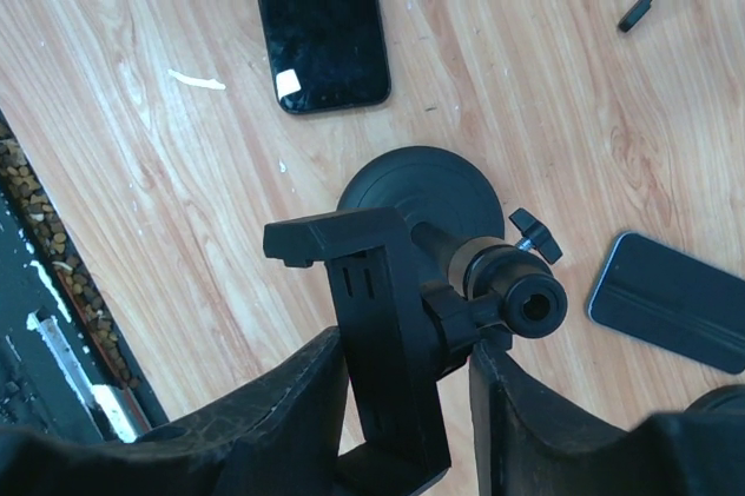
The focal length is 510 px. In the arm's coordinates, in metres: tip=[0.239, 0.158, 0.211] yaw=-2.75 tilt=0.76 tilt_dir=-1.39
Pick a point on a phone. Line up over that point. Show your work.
Phone: pixel (327, 47)
Going straight down, the gripper lands at: (407, 341)
Error right in the picture: about -0.021 m
Error up in the picture: about 0.137 m
Picture right, in the arm's axes = (cos(yaw), sin(yaw)) = (cos(-2.75), sin(-2.75)) = (-0.924, -0.382)
Picture up, in the arm's axes = (-sin(yaw), cos(yaw)) = (0.382, -0.924)
Move = error right * picture right + error up * picture up = -0.021 * (-0.924, -0.382) + 0.137 * (0.382, -0.924) = (0.072, -0.119) m
New position = tip + move = (0.239, 0.158) + (0.072, -0.119) = (0.311, 0.039) m
Distance to move = sqrt(0.072^2 + (-0.119)^2) = 0.139 m
Lined up to begin with (within 0.02 m)? 0.139 >= 0.02, so no
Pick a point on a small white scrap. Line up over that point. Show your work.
Small white scrap: pixel (205, 83)
Going straight down, the gripper lands at: (407, 341)
Error right in the picture: about -0.095 m
Error up in the picture: about 0.117 m
Picture right, in the arm's axes = (cos(yaw), sin(yaw)) = (cos(-2.75), sin(-2.75)) = (-0.924, -0.382)
Picture up, in the arm's axes = (-sin(yaw), cos(yaw)) = (0.382, -0.924)
Move = error right * picture right + error up * picture up = -0.095 * (-0.924, -0.382) + 0.117 * (0.382, -0.924) = (0.132, -0.072) m
New position = tip + move = (0.239, 0.158) + (0.132, -0.072) = (0.371, 0.086) m
Distance to move = sqrt(0.132^2 + (-0.072)^2) = 0.150 m
Lined up to begin with (within 0.02 m)? 0.150 >= 0.02, so no
